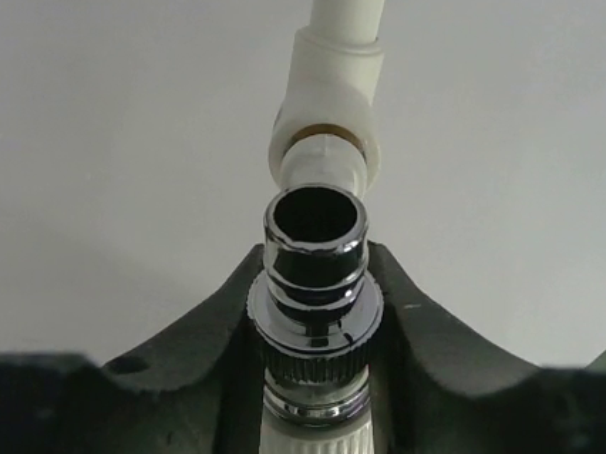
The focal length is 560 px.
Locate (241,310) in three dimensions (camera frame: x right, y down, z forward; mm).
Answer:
(-11, 15, 102)

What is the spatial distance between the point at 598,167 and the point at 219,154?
1.252ft

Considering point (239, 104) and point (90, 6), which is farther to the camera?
point (239, 104)

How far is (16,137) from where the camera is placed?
53.5 cm

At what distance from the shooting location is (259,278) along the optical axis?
11.3 cm

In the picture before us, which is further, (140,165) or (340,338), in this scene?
(140,165)

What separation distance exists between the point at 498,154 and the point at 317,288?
485mm

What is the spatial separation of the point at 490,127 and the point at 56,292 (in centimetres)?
57.7

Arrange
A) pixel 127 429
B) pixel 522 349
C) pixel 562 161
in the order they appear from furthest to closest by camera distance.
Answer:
pixel 522 349, pixel 562 161, pixel 127 429

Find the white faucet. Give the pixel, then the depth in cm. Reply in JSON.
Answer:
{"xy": [315, 313], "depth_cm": 10.2}

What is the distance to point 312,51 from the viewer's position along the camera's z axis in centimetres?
18.5

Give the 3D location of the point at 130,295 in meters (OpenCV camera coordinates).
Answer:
(-0.227, 0.089, 0.751)

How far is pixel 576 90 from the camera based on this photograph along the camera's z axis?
18.79 inches

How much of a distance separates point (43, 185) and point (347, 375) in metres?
0.558

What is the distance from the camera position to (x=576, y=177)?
561mm

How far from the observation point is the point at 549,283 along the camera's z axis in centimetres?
71.0

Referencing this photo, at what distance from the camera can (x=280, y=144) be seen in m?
0.179

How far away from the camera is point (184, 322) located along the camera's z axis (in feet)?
0.313
